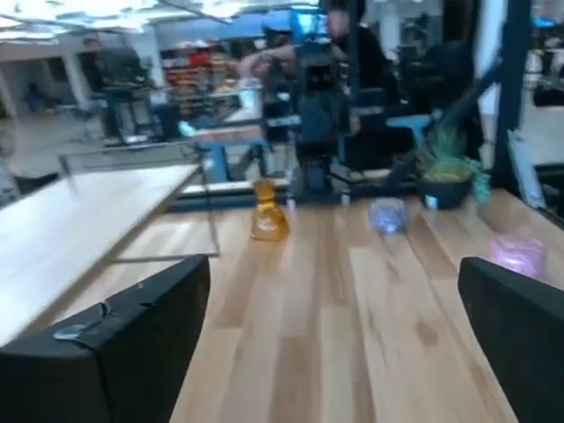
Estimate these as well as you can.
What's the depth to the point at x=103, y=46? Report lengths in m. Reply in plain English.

Close to 3.41 meters.

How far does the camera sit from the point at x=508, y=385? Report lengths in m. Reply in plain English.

That's 0.08 meters.

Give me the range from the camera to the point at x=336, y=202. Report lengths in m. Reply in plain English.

Somewhere near 0.80 meters.

